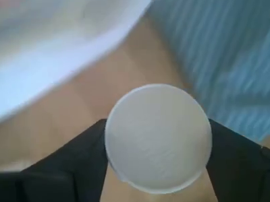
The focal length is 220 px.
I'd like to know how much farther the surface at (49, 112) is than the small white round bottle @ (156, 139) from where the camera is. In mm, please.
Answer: 186 millimeters
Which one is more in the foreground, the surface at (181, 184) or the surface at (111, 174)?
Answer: the surface at (181, 184)
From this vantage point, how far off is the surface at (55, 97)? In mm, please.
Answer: 284 millimeters
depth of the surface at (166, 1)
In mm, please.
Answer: 304 millimeters
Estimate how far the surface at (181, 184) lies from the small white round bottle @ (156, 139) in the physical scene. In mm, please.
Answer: 21 millimeters
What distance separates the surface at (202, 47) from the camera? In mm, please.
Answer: 318 millimeters
